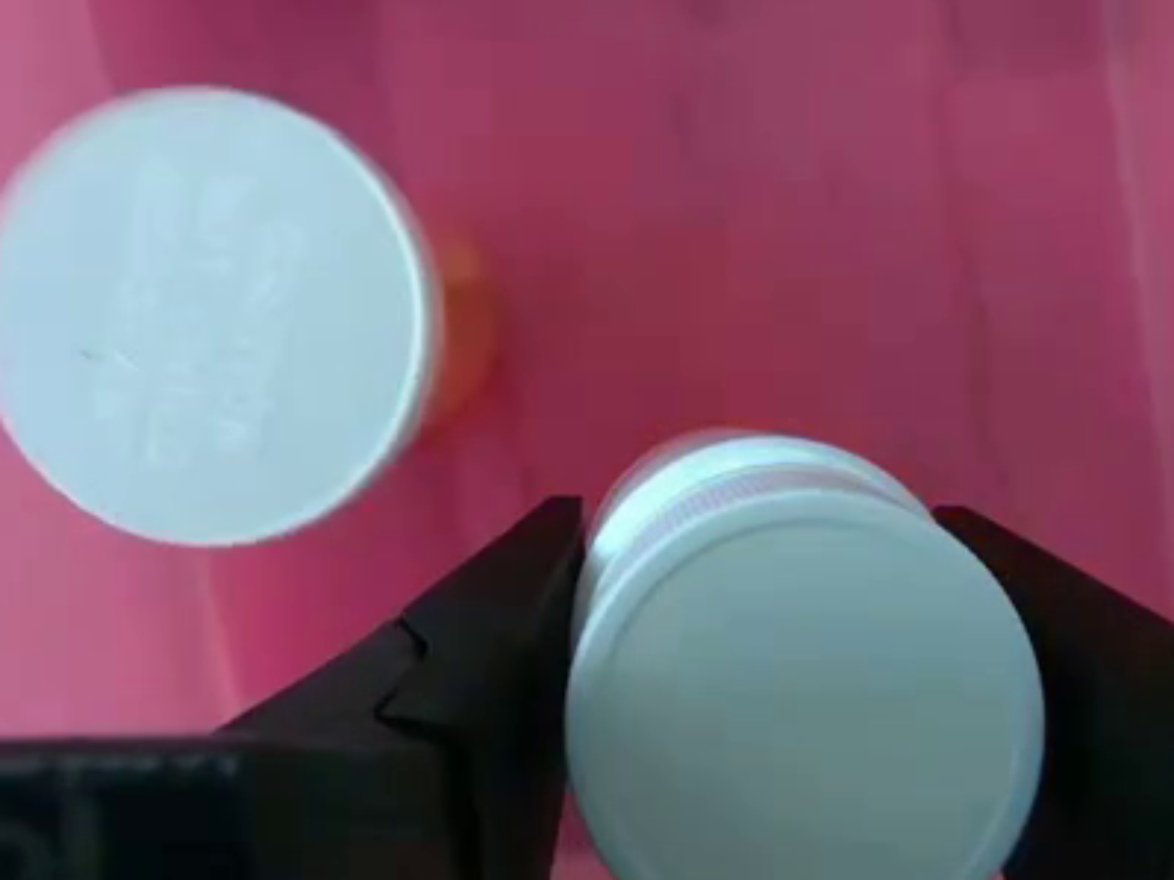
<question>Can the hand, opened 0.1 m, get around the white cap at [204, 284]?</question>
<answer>Yes</answer>
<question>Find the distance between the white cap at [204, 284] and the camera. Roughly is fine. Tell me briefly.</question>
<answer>Depth: 0.09 m.</answer>
